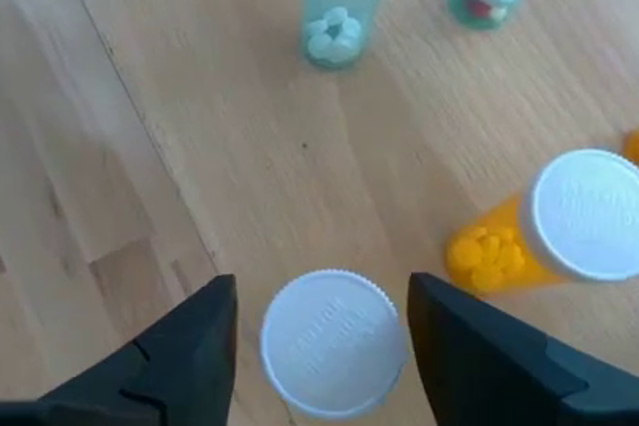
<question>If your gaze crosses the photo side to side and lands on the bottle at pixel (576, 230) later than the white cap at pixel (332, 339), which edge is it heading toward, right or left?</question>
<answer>Right</answer>
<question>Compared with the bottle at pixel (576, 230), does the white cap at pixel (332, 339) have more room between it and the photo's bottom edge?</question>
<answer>No</answer>
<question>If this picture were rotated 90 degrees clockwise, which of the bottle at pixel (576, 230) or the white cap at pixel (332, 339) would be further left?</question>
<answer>The white cap</answer>
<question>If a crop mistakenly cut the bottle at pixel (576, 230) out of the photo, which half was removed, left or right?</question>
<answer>Right</answer>
